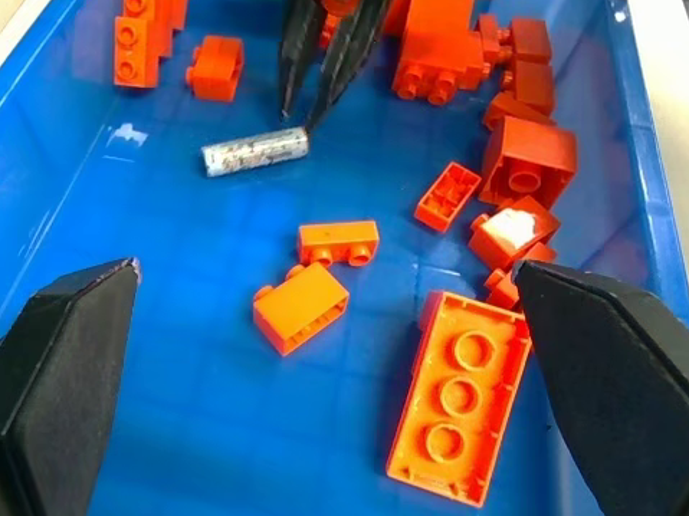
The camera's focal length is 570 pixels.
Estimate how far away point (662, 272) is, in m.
0.161
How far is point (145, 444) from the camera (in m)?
0.182
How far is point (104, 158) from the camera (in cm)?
24.7
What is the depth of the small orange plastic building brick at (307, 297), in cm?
20.1
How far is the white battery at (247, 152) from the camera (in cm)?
24.4
